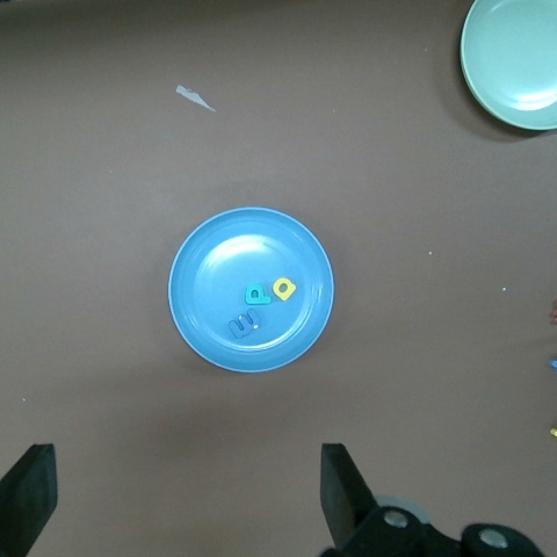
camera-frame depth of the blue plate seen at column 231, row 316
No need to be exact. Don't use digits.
fifty-five centimetres
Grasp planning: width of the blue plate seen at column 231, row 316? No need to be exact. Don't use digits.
twenty centimetres
